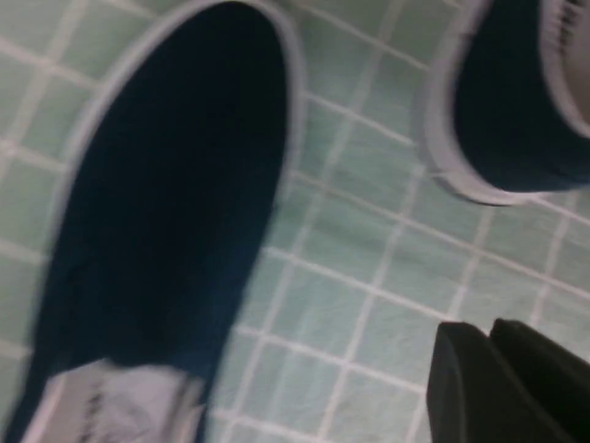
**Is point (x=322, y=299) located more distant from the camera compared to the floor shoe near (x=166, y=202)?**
yes

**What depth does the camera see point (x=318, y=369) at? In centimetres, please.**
In camera coordinates, point (x=318, y=369) has a depth of 28.1 centimetres.

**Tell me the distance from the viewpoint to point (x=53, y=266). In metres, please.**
The depth of point (x=53, y=266) is 0.213 metres.

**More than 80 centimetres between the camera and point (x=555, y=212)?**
no

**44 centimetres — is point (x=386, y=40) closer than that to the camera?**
yes

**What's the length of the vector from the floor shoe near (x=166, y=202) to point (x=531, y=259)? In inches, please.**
The straight-line distance between the floor shoe near (x=166, y=202) and point (x=531, y=259) is 8.2 inches.

